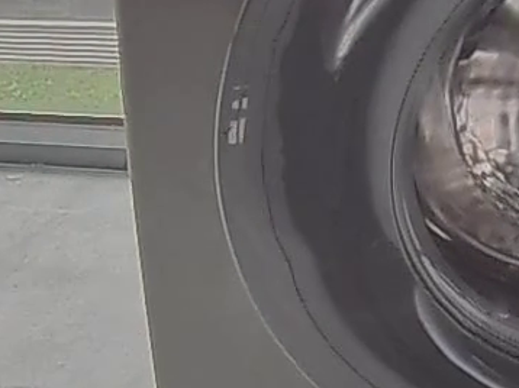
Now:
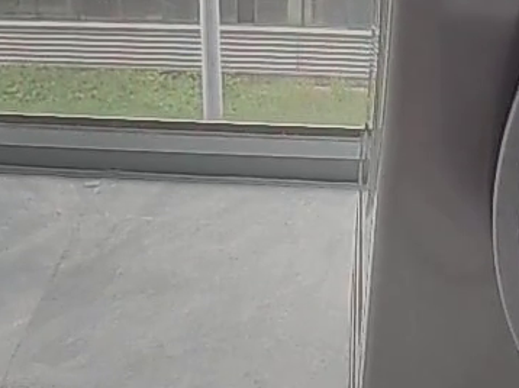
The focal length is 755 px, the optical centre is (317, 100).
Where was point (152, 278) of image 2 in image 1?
[55, 269]
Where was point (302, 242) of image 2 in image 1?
hidden
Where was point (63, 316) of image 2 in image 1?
out of view
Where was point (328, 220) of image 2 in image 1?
hidden
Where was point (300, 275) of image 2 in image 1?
hidden
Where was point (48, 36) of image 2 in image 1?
out of view
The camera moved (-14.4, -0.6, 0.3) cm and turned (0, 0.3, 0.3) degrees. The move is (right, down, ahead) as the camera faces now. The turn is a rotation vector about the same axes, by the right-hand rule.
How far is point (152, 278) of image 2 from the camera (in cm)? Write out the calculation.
Same point in image 1: (55, 269)
Lens distortion: too large to triangulate
Estimated depth ≈ 99.6 cm
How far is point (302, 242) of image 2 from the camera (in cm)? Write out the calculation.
Same point in image 1: hidden, so can't triangulate
Estimated depth ≈ 108.2 cm
